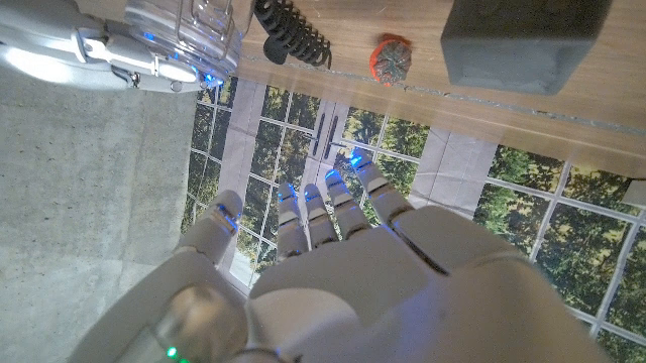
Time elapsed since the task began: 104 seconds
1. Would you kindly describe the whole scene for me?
A pale robot hand with small blue lights reaches toward a wooden surface that holds a few items, while another robotic hand is at the upper left. Behind them are white-framed glass panes with green foliage showing through, next to a plain grey surface on the left.
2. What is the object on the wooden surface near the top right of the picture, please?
It is a dark grey, box-shaped object.
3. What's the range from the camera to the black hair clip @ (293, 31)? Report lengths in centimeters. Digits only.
24.2
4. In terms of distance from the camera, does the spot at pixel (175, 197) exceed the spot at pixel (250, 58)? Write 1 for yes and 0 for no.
1
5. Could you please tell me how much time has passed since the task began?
104 seconds
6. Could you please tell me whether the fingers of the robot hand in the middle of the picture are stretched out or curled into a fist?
The fingers are stretched out.
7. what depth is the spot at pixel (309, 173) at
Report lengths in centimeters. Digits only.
72.9
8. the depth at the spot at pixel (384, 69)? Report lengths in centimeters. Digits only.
23.1
